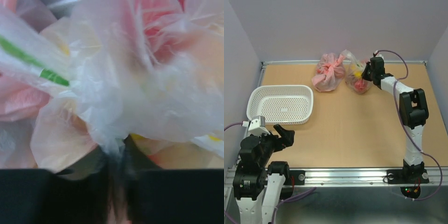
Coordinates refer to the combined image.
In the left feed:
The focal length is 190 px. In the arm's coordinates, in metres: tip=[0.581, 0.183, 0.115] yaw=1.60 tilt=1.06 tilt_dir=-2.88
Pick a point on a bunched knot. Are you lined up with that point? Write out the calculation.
Bunched knot: pixel (114, 145)
Spot straight below the gripper: (116, 135)
Offset right in the image: about 0.011 m
Offset up in the image: about -0.007 m
Image right, in the arm's axes = (cos(yaw), sin(yaw)) = (cos(1.60), sin(1.60)) = (-0.029, 1.000)
Image up, in the arm's axes = (-sin(yaw), cos(yaw)) = (-1.000, -0.029)
Move = offset right * image right + offset up * image up = 0.011 * (-0.029, 1.000) + (-0.007) * (-1.000, -0.029) = (0.007, 0.011) m
New position = tip + move = (0.581, 0.183) + (0.007, 0.011) = (0.588, 0.194) m
Length of the move = sqrt(0.007^2 + 0.011^2) = 0.013 m
Lined up (within 0.02 m)? 0.013 < 0.02, so yes
